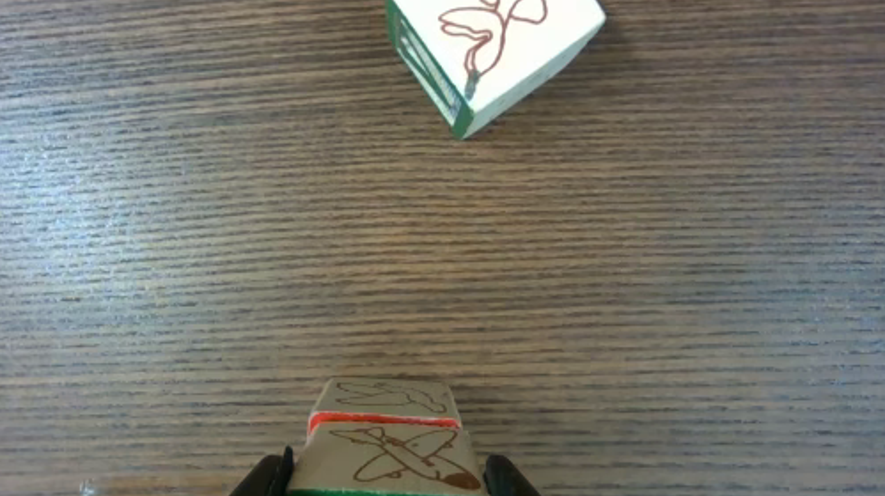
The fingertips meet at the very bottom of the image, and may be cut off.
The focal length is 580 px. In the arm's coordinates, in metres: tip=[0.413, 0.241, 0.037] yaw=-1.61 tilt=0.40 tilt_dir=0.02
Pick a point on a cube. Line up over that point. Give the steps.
Cube: pixel (385, 495)
Where the gripper would land: (385, 483)
Offset right in the image ≈ 0.001 m
Offset up in the image ≈ 0.004 m
Image right, in the arm's axes = (cos(yaw), sin(yaw)) = (cos(-1.61), sin(-1.61)) = (-0.039, -0.999)
Image up, in the arm's axes = (-sin(yaw), cos(yaw)) = (0.999, -0.039)
Move = offset right × image right + offset up × image up = 0.001 × (-0.039, -0.999) + 0.004 × (0.999, -0.039) = (0.004, -0.001) m
Goal = tip + move = (0.413, 0.241) + (0.004, -0.001) = (0.417, 0.240) m
Length of the move = √(0.004² + (-0.001)²) = 0.004 m
Lined up already (within 0.02 m)? 0.004 < 0.02, so yes
